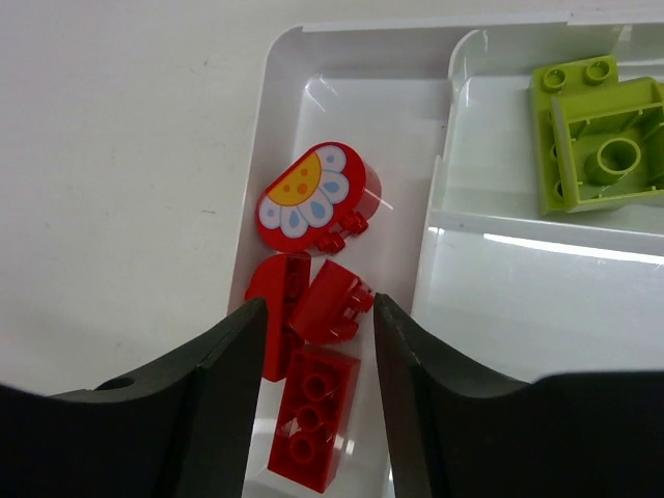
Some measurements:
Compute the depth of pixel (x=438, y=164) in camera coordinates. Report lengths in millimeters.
approx. 178 mm
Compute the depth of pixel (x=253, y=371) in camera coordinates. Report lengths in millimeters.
approx. 121 mm
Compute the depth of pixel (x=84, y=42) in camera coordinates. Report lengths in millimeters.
approx. 313 mm
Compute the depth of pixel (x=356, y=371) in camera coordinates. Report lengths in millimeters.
approx. 206 mm
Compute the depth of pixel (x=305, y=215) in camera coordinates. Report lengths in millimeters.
approx. 199 mm
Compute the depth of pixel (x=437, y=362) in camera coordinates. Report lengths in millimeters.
approx. 84 mm
